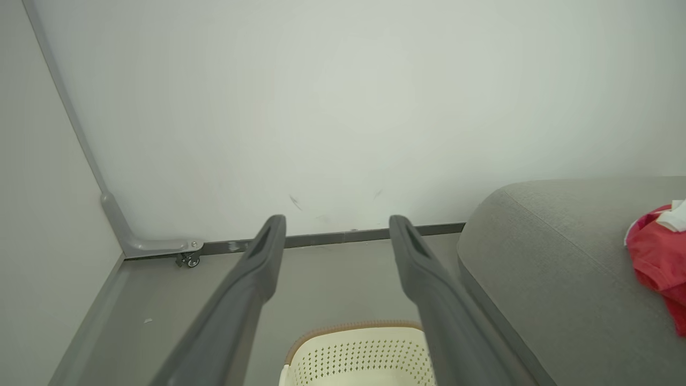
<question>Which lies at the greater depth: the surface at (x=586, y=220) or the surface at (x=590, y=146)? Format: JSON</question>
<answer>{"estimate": "surface at (x=590, y=146)"}</answer>
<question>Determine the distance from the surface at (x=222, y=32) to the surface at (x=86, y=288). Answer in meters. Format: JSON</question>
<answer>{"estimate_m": 0.668}</answer>
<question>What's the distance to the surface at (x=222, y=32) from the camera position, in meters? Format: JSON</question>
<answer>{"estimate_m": 0.568}</answer>
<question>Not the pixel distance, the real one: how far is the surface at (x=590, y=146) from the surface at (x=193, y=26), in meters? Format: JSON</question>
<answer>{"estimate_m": 1.304}</answer>
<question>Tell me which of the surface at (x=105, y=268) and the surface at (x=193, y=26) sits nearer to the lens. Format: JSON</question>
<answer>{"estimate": "surface at (x=193, y=26)"}</answer>
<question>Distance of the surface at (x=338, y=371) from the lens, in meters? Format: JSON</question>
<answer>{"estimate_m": 0.561}</answer>
